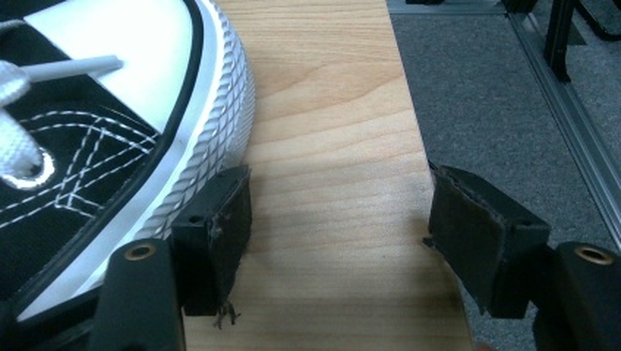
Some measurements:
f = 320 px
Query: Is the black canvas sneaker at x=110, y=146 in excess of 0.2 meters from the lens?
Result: No
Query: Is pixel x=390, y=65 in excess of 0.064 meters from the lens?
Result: Yes
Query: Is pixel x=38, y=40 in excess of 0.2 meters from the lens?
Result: No
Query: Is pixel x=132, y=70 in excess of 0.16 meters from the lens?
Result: No
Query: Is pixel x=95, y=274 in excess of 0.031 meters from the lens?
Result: Yes
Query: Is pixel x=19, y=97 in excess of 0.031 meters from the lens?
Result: Yes
